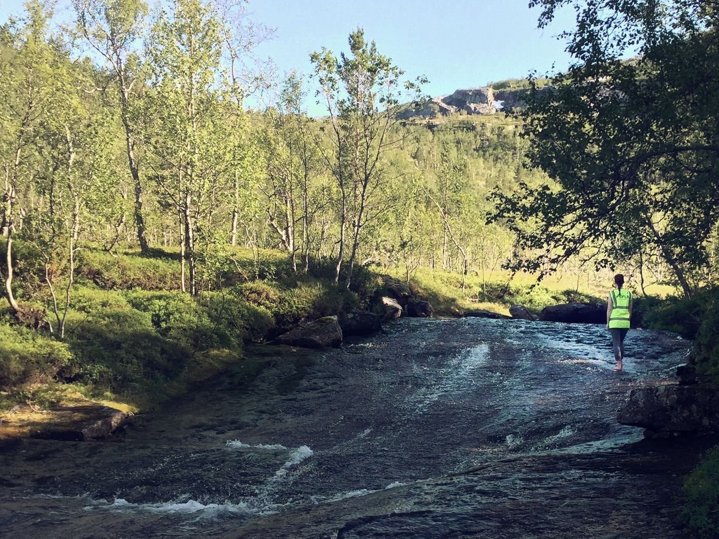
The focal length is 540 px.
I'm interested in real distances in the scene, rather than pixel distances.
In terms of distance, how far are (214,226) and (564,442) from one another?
27.4 m

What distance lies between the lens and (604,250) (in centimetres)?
1221

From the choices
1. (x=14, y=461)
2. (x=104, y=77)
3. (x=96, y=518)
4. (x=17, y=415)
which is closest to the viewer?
(x=96, y=518)

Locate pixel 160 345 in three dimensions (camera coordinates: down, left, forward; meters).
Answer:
(3.11, 8.09, 23.21)

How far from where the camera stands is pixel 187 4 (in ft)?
103

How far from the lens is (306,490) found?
37.4 ft

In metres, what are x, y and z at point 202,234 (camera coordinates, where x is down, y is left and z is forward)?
(-1.84, 7.98, 28.73)

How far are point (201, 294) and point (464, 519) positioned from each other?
76.1 feet

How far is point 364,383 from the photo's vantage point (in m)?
21.7

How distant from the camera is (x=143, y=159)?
34.5 metres

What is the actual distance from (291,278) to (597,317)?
27.7 metres

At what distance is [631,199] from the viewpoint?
11.8 m

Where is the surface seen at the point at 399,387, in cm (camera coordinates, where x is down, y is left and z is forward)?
(459, -161, 2088)

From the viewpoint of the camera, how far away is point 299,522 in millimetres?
9502

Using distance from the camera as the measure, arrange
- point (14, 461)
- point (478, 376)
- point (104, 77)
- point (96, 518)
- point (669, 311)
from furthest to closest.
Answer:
point (104, 77) > point (669, 311) > point (478, 376) > point (14, 461) > point (96, 518)

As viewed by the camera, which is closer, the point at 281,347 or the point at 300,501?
the point at 300,501

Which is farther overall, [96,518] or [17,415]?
[17,415]

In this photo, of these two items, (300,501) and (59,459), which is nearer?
(300,501)

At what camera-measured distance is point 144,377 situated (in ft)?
68.6

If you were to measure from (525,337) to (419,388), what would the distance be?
14295mm

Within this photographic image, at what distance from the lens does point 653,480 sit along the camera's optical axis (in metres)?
9.69

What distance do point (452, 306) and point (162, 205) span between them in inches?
1260

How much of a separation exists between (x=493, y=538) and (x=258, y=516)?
4408 millimetres
